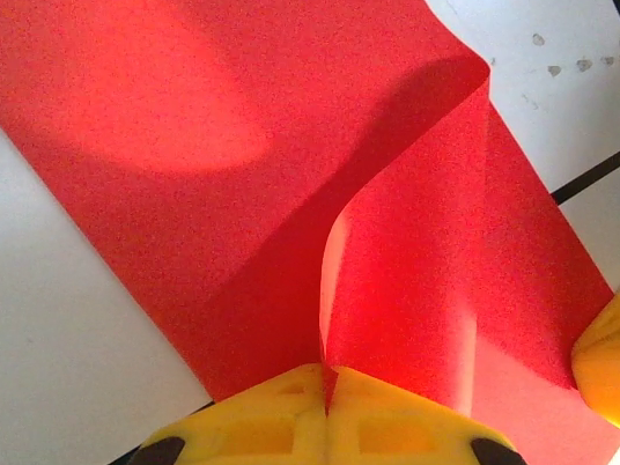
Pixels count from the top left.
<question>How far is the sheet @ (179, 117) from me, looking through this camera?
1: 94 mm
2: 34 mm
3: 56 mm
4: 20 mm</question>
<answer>1</answer>
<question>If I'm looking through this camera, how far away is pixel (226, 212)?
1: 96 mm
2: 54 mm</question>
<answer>1</answer>
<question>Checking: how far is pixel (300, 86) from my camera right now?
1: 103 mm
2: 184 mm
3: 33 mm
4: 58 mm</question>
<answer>1</answer>
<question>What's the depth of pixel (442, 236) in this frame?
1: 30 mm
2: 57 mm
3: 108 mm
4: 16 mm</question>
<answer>3</answer>
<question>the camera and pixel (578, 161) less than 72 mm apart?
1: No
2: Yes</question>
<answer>1</answer>
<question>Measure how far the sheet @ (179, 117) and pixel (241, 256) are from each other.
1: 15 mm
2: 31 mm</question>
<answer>2</answer>
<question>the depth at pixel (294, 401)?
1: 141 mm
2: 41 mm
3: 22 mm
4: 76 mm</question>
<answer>4</answer>
